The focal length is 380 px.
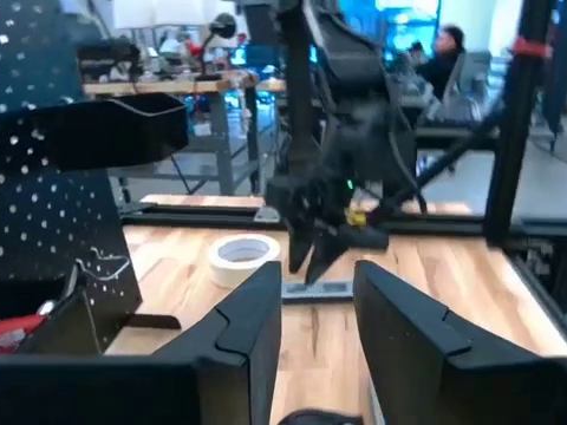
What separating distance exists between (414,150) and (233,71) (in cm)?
213.0

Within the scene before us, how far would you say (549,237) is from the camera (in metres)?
0.655

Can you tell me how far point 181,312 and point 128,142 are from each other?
0.926 feet

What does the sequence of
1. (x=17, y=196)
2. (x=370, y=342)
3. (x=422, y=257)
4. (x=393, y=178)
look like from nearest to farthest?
(x=370, y=342) < (x=17, y=196) < (x=393, y=178) < (x=422, y=257)

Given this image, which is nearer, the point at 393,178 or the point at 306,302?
the point at 393,178

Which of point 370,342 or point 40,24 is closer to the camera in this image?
point 370,342

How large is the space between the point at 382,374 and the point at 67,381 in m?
0.069

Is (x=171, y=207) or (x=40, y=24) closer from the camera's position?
(x=40, y=24)

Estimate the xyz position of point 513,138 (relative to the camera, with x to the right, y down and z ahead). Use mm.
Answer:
(372, -120, 612)

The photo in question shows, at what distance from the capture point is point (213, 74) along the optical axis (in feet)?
6.966

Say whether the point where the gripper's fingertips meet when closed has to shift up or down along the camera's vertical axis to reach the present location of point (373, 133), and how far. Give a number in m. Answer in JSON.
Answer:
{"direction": "up", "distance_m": 0.094}

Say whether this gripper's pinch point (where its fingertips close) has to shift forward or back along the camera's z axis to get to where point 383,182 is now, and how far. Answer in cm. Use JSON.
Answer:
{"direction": "forward", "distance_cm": 26.8}

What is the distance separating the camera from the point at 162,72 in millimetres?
2241

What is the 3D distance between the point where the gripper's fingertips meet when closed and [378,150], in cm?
27.9

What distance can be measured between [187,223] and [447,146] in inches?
29.03

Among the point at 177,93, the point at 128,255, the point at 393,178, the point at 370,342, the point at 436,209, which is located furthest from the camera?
the point at 177,93

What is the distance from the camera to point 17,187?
12.52 inches

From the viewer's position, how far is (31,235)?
33.1cm

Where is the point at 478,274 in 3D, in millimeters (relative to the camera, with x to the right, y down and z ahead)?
(302, 96, 583)

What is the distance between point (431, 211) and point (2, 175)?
726 millimetres

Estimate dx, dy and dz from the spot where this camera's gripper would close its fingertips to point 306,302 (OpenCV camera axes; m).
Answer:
(0.021, 0.105, 0.419)

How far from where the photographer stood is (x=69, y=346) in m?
0.244

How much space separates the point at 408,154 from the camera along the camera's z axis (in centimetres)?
37.2

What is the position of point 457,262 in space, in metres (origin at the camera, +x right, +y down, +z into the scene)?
(0.283, 0.081, 0.615)

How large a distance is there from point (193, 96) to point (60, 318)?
207.3 cm

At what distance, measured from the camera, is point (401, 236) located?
712mm

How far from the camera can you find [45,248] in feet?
1.138
